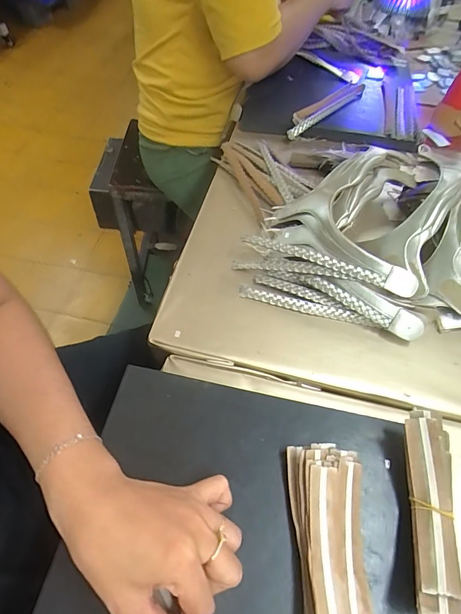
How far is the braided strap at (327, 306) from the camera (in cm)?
42.0
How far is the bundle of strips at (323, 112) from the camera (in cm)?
64.0
